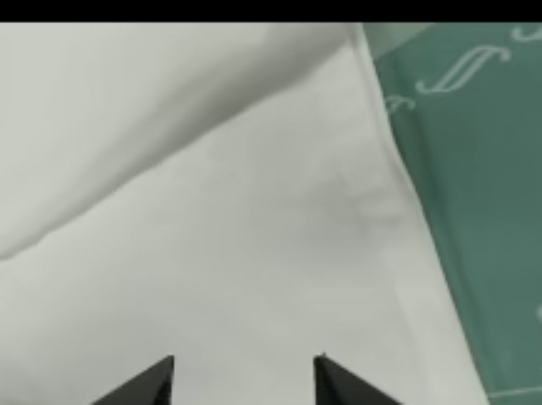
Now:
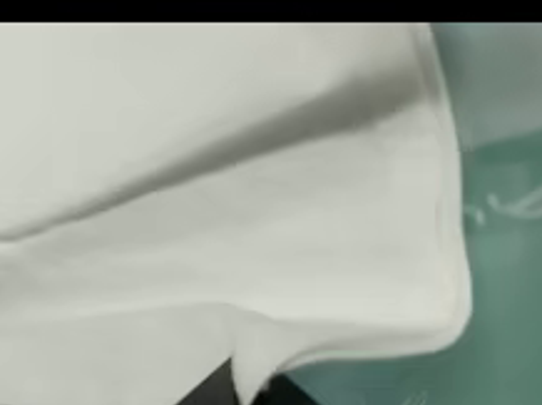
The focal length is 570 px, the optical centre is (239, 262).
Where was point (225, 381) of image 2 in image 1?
on the gripper
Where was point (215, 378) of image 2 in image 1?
on the gripper
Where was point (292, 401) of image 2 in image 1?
on the gripper
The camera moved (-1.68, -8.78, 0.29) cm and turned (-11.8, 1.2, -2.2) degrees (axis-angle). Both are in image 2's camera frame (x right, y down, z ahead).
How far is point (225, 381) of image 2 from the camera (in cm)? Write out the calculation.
Same point in image 1: it moves with the camera, so can't triangulate
Estimated depth ≈ 16.8 cm
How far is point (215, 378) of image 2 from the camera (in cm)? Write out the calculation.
Same point in image 1: it moves with the camera, so can't triangulate
Estimated depth ≈ 17.0 cm
